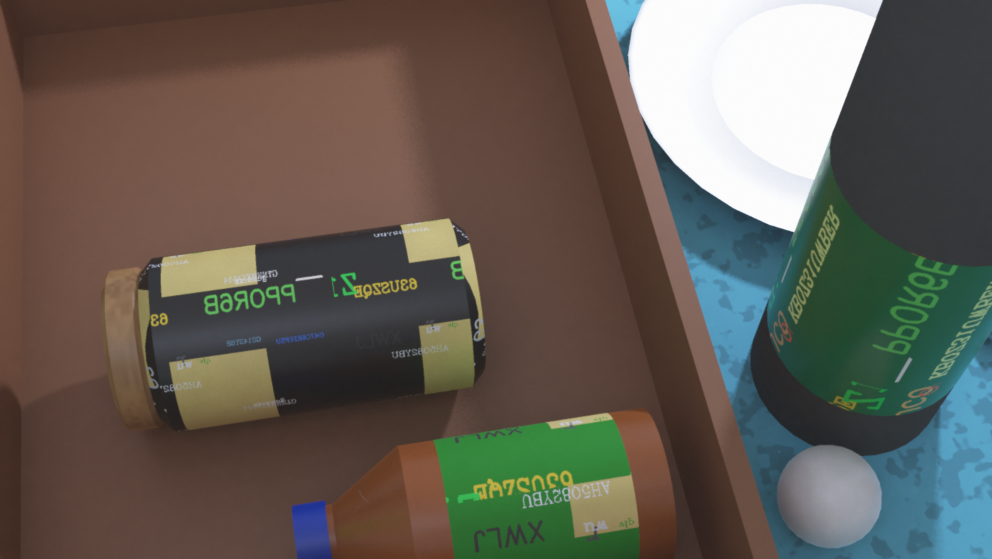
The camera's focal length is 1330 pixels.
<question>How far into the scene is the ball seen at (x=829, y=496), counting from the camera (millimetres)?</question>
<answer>538 mm.</answer>
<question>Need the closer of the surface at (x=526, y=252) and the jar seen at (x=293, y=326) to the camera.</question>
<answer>The jar seen at (x=293, y=326).</answer>
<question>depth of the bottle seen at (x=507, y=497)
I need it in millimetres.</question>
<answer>507 mm.</answer>
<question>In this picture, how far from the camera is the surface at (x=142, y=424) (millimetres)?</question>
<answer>552 mm.</answer>
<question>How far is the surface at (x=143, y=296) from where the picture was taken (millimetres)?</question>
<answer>540 mm.</answer>
